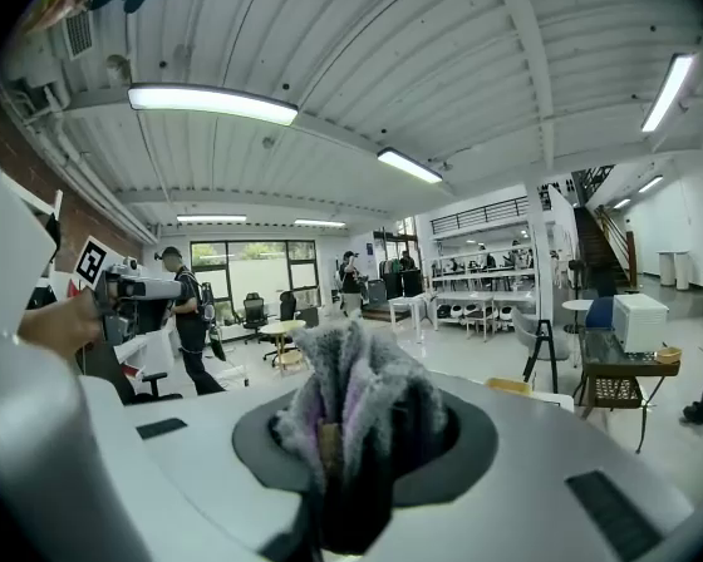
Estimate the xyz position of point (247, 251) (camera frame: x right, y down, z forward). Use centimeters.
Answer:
(-291.0, -80.5, 498.3)

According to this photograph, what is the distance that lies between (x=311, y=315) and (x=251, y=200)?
92.82 inches

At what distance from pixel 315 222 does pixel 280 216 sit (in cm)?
103.6

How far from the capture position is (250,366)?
2881mm

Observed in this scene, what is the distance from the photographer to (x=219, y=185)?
2544mm

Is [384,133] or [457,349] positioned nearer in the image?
[384,133]

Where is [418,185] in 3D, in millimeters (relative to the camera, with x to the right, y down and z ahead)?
(1321, -1921, 3379)

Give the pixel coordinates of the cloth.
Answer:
[353,403]

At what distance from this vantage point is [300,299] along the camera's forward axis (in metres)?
5.82

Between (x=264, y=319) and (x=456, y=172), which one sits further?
(x=264, y=319)

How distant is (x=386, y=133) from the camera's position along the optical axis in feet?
6.34

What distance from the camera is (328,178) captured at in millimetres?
2961

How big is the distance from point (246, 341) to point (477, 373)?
15.257 ft

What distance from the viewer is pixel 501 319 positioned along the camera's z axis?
2704 millimetres

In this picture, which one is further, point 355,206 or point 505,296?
point 355,206

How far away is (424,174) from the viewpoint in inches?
91.41

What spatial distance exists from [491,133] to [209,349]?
6491mm

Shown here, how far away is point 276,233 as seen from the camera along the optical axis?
5342 millimetres
